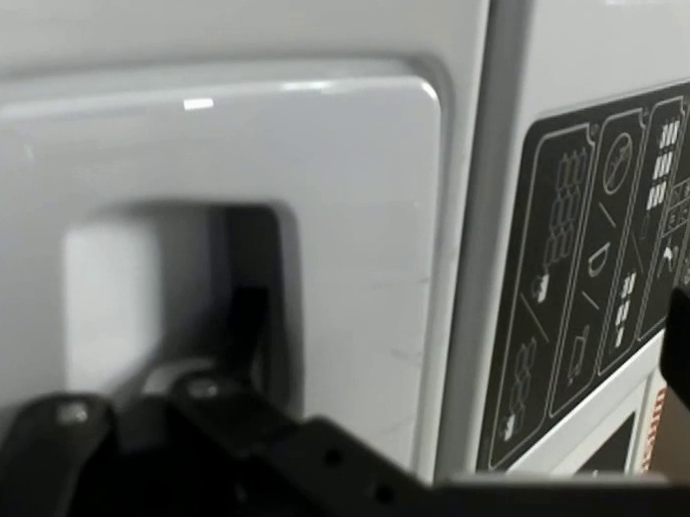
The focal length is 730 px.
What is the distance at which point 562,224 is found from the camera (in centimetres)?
20.2

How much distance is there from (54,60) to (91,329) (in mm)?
42

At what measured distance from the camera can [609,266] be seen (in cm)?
24.0

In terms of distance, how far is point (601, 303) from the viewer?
0.810 feet

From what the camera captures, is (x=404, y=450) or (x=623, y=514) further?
(x=404, y=450)

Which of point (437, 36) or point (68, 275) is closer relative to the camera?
point (68, 275)

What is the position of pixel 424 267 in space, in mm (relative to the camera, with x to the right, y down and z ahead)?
(17, 2, 160)

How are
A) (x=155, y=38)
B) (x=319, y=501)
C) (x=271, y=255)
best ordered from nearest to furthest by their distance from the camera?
(x=319, y=501) → (x=155, y=38) → (x=271, y=255)

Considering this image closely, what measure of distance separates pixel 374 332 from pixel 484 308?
0.040 meters

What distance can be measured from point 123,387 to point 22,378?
2.0 cm

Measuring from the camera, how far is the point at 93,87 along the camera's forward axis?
0.339ft

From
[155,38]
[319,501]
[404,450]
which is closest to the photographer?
[319,501]

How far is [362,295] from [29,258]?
0.219ft

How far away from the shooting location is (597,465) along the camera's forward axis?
36.1 centimetres

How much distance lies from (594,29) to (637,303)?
0.428 ft

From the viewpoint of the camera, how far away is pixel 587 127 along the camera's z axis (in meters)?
0.195

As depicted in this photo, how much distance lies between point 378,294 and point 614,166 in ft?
0.342

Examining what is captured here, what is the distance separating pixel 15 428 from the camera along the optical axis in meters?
0.104

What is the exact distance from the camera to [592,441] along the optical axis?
1.106 feet

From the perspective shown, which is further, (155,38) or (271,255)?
(271,255)

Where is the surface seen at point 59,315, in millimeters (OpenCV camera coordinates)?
(-43, 8, 108)

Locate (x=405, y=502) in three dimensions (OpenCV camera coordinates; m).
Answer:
(0.007, 0.028, 0.084)

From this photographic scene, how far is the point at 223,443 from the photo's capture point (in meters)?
0.099
